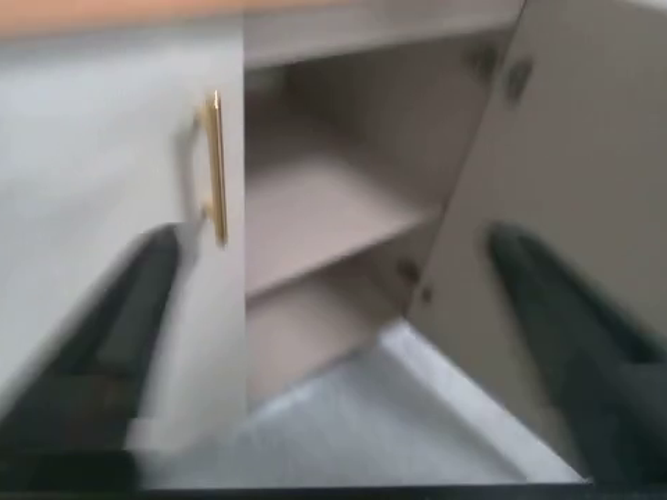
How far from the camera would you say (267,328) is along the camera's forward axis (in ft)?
2.757

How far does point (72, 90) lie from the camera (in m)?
0.267

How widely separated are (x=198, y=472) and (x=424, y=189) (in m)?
0.623

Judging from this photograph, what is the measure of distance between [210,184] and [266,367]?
466mm

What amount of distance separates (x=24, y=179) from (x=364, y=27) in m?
0.288

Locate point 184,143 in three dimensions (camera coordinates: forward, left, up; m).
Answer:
(0.351, 0.119, 0.084)

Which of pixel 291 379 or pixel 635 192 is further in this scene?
pixel 291 379

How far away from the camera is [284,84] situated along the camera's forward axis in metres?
0.973

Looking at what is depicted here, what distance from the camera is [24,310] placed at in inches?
13.99

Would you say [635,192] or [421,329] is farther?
[421,329]

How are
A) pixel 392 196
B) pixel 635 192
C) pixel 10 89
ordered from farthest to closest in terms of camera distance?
pixel 392 196, pixel 635 192, pixel 10 89

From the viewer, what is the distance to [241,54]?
0.331m

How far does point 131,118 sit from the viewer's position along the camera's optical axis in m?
0.305

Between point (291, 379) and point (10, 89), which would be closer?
point (10, 89)

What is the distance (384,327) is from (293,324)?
180 mm

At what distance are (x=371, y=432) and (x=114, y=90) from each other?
2.550 ft

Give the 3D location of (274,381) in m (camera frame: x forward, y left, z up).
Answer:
(0.774, 0.104, -0.227)

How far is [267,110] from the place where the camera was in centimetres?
91.6

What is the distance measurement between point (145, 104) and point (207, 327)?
0.319 m

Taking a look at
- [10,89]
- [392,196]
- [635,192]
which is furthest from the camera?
[392,196]

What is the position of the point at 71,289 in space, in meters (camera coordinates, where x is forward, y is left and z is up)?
(0.376, 0.229, -0.034)

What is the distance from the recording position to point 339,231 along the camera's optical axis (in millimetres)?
681

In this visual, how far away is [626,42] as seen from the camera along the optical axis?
48.9 centimetres
